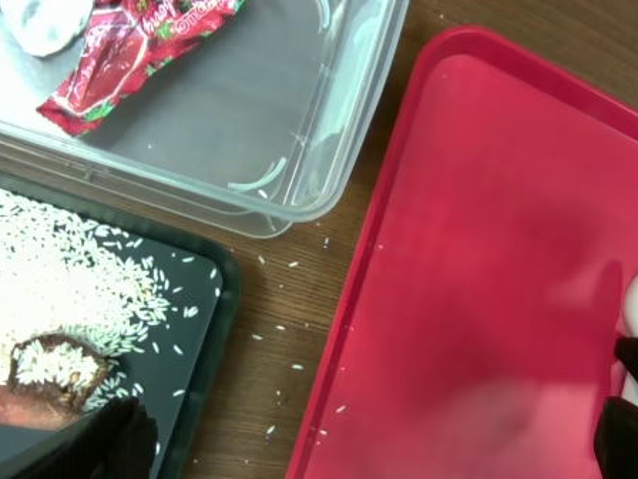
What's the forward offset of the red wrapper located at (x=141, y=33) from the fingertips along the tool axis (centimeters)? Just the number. 20.6
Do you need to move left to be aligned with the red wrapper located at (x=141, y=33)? Yes.
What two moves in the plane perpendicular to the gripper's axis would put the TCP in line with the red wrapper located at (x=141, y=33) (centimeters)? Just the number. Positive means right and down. [-12.7, -7.2]
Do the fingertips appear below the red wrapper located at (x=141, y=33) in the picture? Yes.
